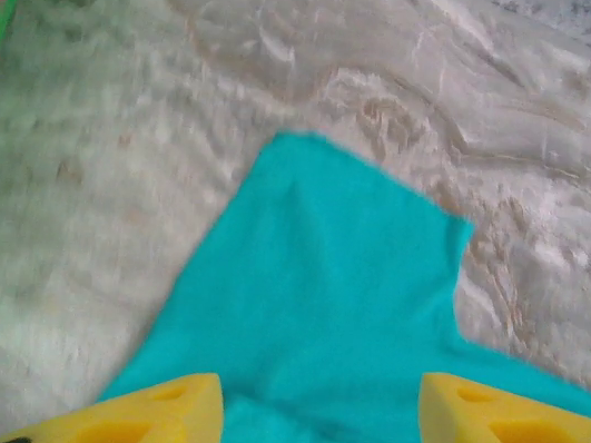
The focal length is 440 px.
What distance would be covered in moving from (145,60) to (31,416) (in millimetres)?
210

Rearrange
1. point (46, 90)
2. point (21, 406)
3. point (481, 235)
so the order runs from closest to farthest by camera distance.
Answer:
point (21, 406) < point (46, 90) < point (481, 235)

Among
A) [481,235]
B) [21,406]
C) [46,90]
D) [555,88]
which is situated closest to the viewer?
[21,406]

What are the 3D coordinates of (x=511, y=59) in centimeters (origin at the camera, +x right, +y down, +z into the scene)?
(18.5, -13.9, 36.8)

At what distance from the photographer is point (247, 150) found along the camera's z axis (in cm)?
28.3

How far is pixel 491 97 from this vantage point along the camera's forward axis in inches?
13.86

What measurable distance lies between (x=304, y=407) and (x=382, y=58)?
0.25 meters

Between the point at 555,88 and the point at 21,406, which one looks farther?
the point at 555,88

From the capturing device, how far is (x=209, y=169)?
27.3 cm

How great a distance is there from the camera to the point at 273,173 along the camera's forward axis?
0.929ft

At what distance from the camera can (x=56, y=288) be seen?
0.774ft

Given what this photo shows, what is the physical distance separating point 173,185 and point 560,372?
0.31m

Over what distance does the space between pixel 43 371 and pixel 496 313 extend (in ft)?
0.95

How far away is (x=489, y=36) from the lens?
36.6 centimetres

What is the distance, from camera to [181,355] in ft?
0.80

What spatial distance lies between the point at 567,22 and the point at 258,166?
1.106 ft

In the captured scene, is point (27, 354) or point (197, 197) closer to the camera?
point (27, 354)

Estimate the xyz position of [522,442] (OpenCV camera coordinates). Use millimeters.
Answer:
(37, 36, 69)

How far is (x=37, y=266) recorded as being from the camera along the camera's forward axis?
0.774 ft

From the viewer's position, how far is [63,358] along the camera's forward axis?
0.23 metres

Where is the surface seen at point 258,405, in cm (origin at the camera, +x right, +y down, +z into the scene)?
(-2.1, 10.6, 24.9)

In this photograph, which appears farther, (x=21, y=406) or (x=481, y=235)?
(x=481, y=235)

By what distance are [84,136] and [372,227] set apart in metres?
0.18
